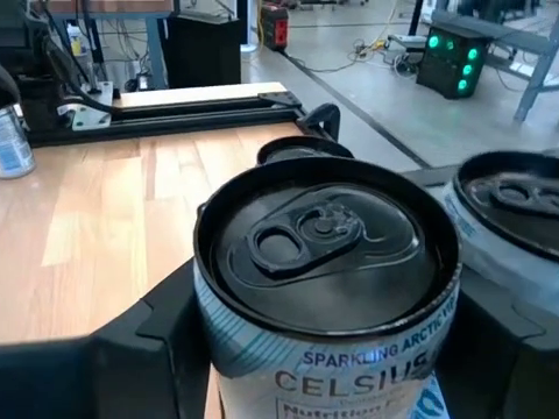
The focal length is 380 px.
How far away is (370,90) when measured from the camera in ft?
9.979

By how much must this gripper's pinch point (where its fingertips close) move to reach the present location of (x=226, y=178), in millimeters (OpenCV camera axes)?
(-75, -56, 362)

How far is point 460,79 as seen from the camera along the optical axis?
2.855 metres

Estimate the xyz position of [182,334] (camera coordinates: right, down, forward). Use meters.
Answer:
(-0.019, 0.025, 0.074)

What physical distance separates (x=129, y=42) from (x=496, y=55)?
9.693 ft

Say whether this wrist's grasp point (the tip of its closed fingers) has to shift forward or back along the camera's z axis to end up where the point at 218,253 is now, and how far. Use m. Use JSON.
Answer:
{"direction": "back", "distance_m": 0.027}

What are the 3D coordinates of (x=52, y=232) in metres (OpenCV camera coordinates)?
(-0.231, 0.023, 0.380)

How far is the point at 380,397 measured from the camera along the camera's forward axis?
73mm

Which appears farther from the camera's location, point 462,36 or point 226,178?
point 462,36

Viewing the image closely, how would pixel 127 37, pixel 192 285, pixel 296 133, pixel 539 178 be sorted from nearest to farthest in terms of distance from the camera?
1. pixel 192 285
2. pixel 539 178
3. pixel 296 133
4. pixel 127 37

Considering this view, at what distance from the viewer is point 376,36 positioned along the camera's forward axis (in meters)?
4.131

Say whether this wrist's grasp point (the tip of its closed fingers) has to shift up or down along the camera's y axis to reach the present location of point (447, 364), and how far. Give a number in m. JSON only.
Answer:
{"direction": "down", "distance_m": 0.017}

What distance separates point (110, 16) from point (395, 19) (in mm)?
3877

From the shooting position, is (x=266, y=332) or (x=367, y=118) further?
(x=367, y=118)

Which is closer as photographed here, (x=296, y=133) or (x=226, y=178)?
(x=226, y=178)

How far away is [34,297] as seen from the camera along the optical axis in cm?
31.4

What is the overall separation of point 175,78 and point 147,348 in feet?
8.111

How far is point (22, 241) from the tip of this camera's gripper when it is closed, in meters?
0.368

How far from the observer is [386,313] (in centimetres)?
7.0

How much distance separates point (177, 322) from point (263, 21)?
395.2 centimetres

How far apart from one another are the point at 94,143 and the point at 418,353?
0.556 m

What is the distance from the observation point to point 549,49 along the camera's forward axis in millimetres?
2446

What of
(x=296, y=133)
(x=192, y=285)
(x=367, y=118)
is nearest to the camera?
(x=192, y=285)

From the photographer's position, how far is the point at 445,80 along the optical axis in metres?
2.949

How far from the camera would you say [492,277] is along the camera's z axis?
99mm

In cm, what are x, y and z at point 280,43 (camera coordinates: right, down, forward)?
(0.4, -160.5, 364.0)

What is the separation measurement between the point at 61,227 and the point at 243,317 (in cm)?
38.6
